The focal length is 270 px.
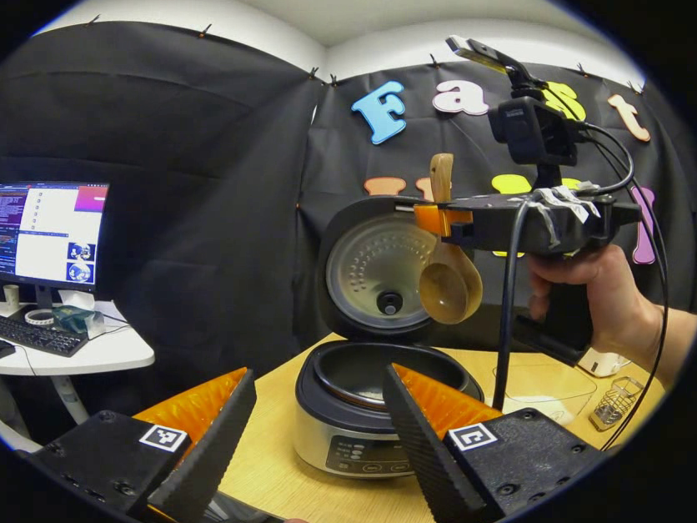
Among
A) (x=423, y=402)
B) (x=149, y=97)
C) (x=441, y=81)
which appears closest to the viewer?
(x=423, y=402)

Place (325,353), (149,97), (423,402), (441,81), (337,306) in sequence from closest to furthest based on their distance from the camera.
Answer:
(423,402) → (325,353) → (337,306) → (149,97) → (441,81)

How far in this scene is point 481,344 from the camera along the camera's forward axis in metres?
0.730

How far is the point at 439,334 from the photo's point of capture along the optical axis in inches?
30.89

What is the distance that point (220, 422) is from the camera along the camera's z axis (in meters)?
0.078

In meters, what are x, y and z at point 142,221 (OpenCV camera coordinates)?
(-0.614, -0.138, 0.605)

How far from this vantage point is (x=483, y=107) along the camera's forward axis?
2.320ft

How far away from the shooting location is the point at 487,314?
70.9cm

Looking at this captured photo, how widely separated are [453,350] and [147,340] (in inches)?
39.00

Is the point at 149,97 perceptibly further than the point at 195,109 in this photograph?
No

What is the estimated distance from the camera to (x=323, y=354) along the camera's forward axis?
303mm

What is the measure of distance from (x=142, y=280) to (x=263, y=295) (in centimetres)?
46.2

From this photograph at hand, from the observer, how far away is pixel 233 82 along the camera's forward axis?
0.706m

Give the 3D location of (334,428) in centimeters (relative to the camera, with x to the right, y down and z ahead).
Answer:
(-0.8, 16.5, 18.7)

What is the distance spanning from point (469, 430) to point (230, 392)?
109 millimetres

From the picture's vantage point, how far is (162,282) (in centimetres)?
68.6

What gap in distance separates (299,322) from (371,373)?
67.6 centimetres

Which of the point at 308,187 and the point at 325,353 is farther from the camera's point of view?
the point at 308,187

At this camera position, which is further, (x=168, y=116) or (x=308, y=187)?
(x=308, y=187)

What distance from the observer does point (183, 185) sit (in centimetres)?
68.7

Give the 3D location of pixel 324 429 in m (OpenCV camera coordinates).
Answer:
(-0.017, 0.174, 0.194)

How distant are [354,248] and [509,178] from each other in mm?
656

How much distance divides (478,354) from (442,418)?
0.736 m
